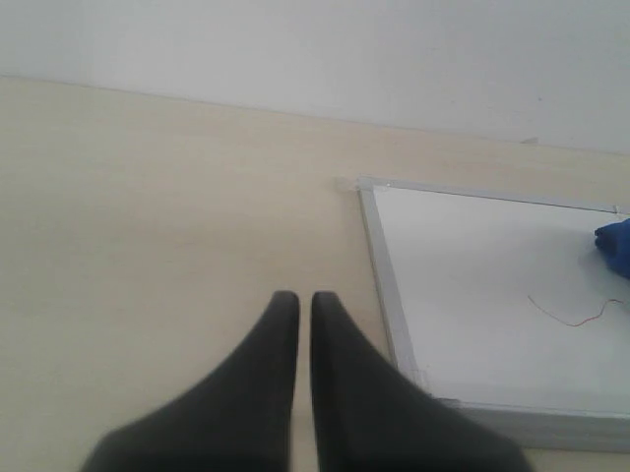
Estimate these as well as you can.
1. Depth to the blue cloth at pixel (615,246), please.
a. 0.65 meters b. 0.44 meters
b
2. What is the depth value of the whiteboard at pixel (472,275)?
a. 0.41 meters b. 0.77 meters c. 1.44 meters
a
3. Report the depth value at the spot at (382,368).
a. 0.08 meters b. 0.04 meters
a
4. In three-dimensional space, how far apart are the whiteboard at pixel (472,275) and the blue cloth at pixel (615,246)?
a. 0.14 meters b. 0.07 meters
a
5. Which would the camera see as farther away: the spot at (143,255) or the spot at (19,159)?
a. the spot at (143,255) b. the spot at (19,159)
b
